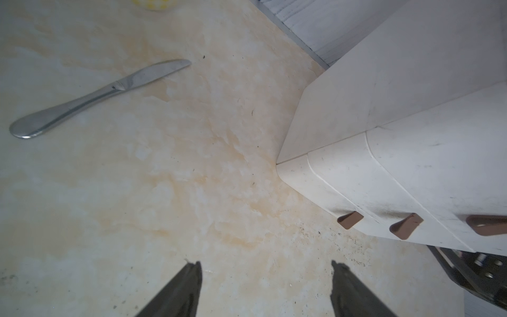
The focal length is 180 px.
<question>Relative move from jaws to the table knife at <98, 96>? Give it in inches. Answer in JSON. Positive means right and up and forward.</question>
<answer>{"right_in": -7.0, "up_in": 2.6, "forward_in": 5.7}</answer>
